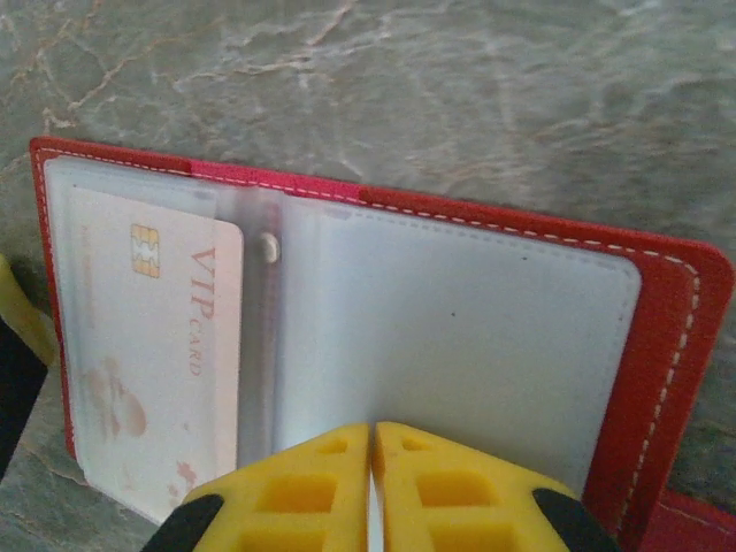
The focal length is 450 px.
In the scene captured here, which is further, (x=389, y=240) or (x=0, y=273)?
(x=0, y=273)

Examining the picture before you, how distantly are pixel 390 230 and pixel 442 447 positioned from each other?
0.040m

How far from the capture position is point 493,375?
8.0cm

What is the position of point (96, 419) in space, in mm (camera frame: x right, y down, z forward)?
(-88, 47, 142)

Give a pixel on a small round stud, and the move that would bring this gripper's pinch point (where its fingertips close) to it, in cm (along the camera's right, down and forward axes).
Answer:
[269,246], offset (-2.2, -4.1, 0.3)

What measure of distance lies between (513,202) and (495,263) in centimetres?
1.1

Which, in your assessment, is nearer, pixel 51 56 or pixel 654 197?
pixel 654 197

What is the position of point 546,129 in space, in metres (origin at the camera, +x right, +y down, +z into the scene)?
(0.027, -0.022, 0.070)

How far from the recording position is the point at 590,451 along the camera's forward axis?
0.076 m

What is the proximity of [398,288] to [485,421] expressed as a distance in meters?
0.030

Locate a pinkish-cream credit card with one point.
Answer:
(161, 345)

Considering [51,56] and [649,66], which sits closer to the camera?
[649,66]

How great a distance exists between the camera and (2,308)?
126 mm

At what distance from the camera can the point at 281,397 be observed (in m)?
0.103

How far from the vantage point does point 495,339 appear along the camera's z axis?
79mm

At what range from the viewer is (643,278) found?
6.7cm

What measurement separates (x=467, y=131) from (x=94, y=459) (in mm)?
157

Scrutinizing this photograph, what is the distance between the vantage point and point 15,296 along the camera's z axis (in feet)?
0.442

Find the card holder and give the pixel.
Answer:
[679,345]

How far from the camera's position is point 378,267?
0.086 m
